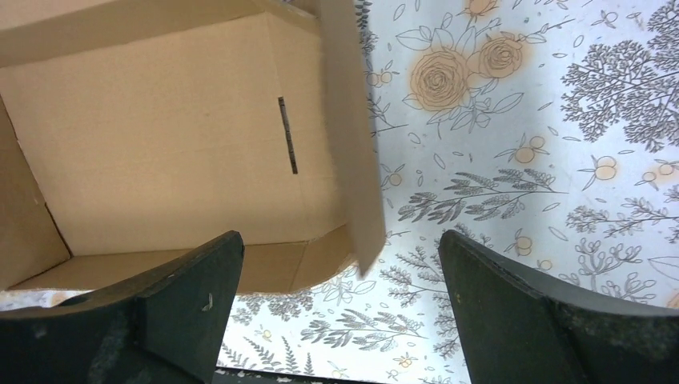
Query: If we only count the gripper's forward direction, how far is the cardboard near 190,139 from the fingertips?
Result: Approx. 0.135 m
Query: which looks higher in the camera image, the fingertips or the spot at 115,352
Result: The fingertips
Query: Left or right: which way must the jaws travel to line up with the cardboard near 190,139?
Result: Left
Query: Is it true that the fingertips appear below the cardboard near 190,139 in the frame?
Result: Yes
